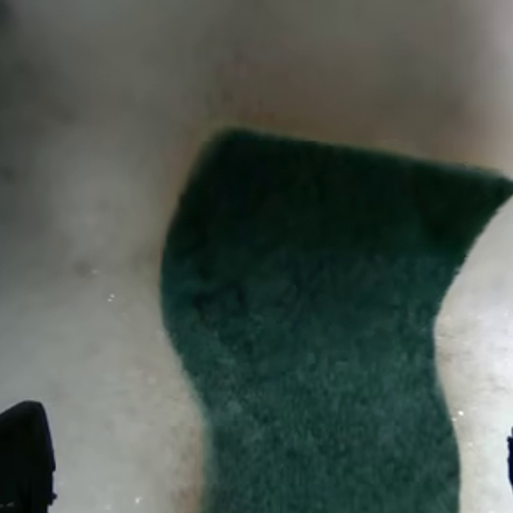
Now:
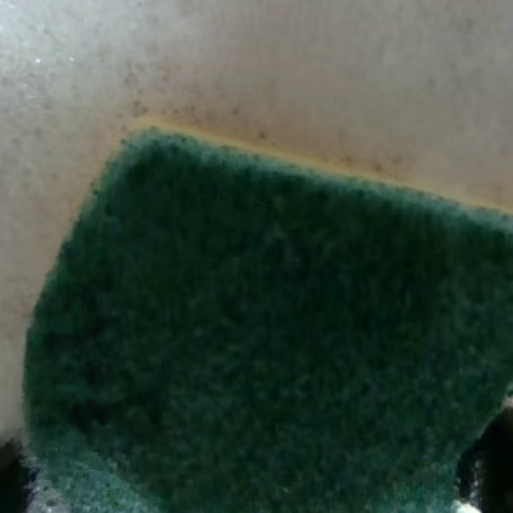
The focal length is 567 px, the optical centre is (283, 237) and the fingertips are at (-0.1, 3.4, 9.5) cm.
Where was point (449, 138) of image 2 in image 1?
[400, 120]
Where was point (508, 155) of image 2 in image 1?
[437, 127]
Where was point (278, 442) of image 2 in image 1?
[316, 308]
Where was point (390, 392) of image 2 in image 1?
[381, 274]
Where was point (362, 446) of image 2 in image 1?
[368, 309]
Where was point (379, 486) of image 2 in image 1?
[382, 339]
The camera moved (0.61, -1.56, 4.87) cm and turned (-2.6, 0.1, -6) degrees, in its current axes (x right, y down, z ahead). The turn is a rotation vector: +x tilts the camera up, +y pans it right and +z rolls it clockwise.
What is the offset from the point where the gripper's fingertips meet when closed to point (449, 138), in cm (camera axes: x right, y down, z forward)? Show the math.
In image 1: (400, 120)
Lens distortion: small
With the camera's turn undone = (400, 120) rotated by (2.6, -0.1, 6) degrees = (413, 106)
Shift in x = 413 - 449 = -36 px
Pixels from centre = 413 - 283 = 130 px
Depth = (focal length * move right - pixels from centre * move ahead) / shift = (567 * 0.61 - 130 * 4.87) / (-36) = (345.87 - 633.1) / (-36) = -287.23 / (-36) = 8.0 cm
Right of the camera = (x - centre x) * depth / focal length = (449 - 283) * 8.0 / 567 = 2.3 cm
Down from the camera = (y - centre y) * depth / focal length = (138 - 237) * 8.0 / 567 = -1.4 cm
From the fingertips = (right, down, depth) - fingertips = (2.3, -1.4, 8.0) - (-0.1, 3.4, 9.5) = (2.4, -4.8, -1.5) cm
Between the fingers? no
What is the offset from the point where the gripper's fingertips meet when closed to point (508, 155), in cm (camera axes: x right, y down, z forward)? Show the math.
In image 1: (437, 127)
Lens distortion: small
With the camera's turn undone = (437, 127) rotated by (2.6, -0.1, 6) degrees = (449, 117)
Shift in x = 449 - 508 = -59 px
Pixels from centre = 449 - 283 = 166 px
Depth = (focal length * move right - pixels from centre * move ahead) / shift = (567 * 0.61 - 166 * 4.87) / (-59) = (345.87 - 808.42) / (-59) = -462.55 / (-59) = 7.8 cm
Right of the camera = (x - centre x) * depth / focal length = (508 - 283) * 7.8 / 567 = 3.1 cm
Down from the camera = (y - centre y) * depth / focal length = (155 - 237) * 7.8 / 567 = -1.1 cm
From the fingertips = (right, down, depth) - fingertips = (3.1, -1.1, 7.8) - (-0.1, 3.4, 9.5) = (3.2, -4.5, -1.7) cm
Between the fingers? no
